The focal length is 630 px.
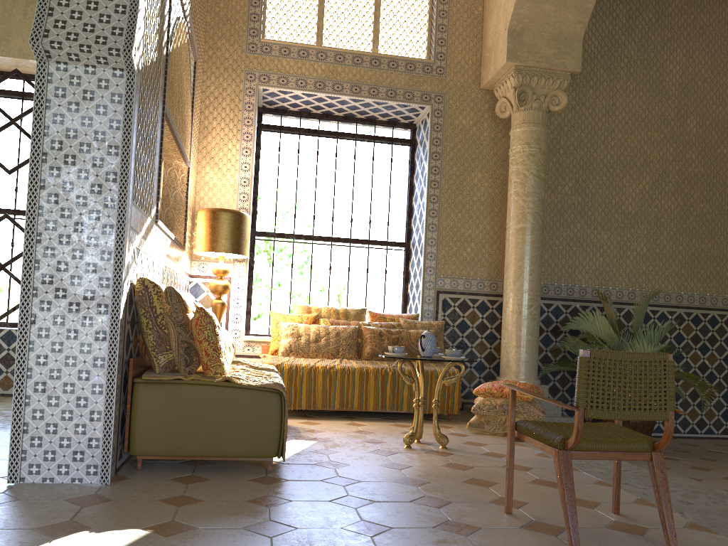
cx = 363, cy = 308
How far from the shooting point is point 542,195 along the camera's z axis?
31.9ft

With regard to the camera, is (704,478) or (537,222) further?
(537,222)

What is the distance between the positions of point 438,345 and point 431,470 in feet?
13.6

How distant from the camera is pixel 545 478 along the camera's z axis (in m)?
5.65

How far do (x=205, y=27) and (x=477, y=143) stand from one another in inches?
185

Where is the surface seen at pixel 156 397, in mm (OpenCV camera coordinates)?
(-1673, 718, 5082)

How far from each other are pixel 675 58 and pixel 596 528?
9.91m

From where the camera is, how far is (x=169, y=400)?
5.10m

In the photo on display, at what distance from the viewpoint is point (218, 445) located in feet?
16.9

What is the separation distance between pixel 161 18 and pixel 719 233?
9.92 metres

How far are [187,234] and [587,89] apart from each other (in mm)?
7175

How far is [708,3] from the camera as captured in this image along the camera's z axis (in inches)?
444

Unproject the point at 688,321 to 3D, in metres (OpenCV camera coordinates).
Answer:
(5.71, 0.24, 11.07)

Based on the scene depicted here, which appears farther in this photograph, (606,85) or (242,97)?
(606,85)

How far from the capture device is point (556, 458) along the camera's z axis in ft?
12.9

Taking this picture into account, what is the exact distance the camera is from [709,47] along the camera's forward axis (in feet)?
37.0

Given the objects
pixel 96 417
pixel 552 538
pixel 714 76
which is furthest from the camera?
pixel 714 76

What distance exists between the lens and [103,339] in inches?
184

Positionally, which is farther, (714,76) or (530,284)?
(714,76)

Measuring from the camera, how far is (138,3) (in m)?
4.71

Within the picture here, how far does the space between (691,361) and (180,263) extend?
8.76 metres

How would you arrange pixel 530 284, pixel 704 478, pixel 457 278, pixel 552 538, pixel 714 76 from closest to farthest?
pixel 552 538
pixel 704 478
pixel 530 284
pixel 457 278
pixel 714 76

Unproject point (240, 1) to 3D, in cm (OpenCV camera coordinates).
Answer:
(-193, -481, 986)
